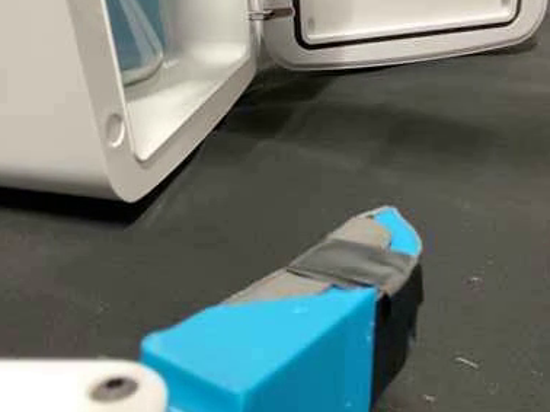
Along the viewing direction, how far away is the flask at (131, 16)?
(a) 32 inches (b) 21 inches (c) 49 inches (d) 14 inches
b
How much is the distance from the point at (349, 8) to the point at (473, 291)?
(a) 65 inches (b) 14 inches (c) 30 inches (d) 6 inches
b
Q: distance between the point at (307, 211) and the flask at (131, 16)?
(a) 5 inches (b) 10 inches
b
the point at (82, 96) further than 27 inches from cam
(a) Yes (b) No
b
